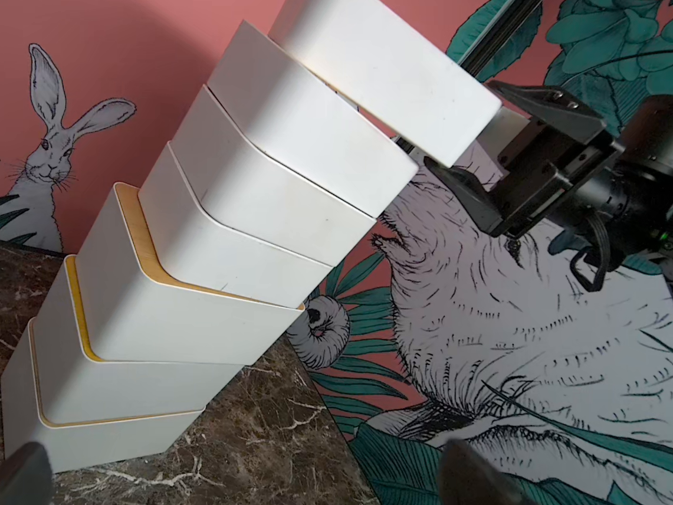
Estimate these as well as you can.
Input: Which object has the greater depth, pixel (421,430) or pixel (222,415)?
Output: Pixel (421,430).
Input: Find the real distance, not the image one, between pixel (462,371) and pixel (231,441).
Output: 46.1 cm.
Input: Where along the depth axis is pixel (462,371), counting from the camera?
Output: 84.8 cm.
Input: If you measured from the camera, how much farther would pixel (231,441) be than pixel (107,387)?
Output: 28.3 cm.
